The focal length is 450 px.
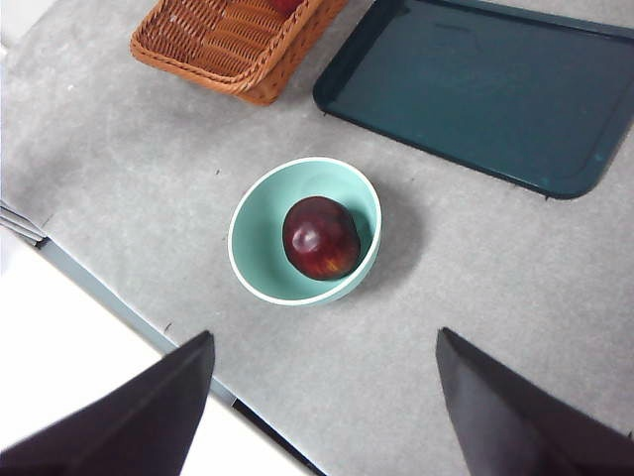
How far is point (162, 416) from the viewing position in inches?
3.58

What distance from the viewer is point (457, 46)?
417mm

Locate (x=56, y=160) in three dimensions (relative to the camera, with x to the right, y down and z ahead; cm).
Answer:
(-32.2, -9.2, 54.0)

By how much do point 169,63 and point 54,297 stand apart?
0.261 m

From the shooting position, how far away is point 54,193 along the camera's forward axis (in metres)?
0.517

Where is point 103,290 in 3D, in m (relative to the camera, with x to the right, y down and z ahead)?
(-0.217, 0.052, 0.441)

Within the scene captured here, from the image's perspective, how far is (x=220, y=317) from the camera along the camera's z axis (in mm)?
384

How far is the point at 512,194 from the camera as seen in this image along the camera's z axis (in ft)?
1.135

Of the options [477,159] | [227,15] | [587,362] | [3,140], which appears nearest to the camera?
[587,362]

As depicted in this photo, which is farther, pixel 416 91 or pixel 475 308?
pixel 416 91

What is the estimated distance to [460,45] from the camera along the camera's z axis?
416mm

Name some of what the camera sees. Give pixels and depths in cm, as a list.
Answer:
- tray (475, 89): 39.1 cm
- bowl (260, 233): 37.6 cm
- plum (319, 239): 31.9 cm

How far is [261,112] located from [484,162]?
234 millimetres

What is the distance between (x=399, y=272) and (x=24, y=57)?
0.667m

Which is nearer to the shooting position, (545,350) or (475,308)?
(545,350)

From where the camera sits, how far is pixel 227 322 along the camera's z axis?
380 mm

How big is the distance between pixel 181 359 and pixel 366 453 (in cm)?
24.2

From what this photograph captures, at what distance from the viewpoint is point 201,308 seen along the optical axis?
0.394 metres
